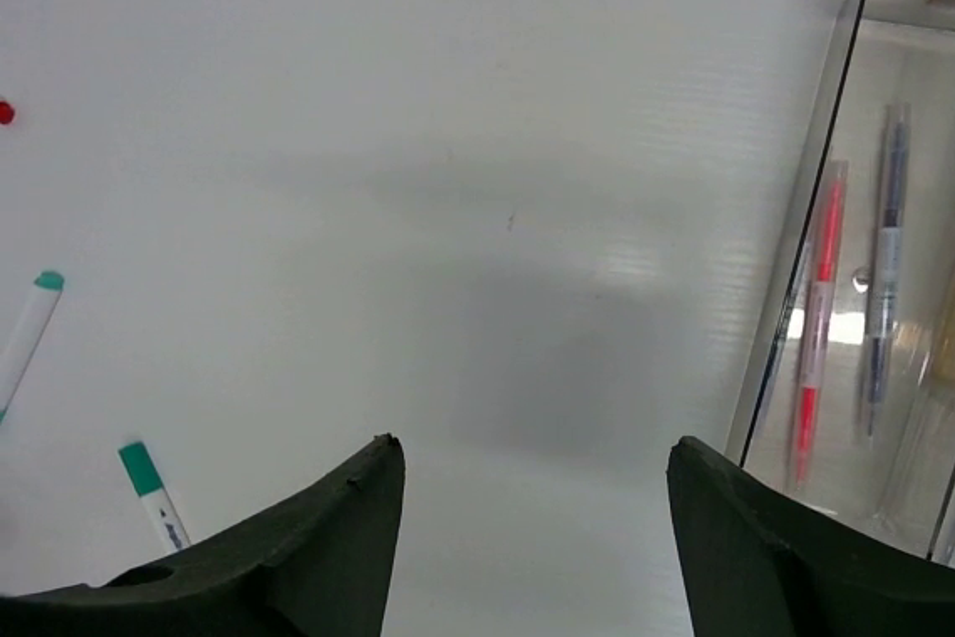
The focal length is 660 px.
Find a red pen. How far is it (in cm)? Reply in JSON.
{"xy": [828, 237], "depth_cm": 29.6}
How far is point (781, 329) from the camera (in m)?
0.31
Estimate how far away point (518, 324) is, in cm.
33.2
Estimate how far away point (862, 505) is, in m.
0.31
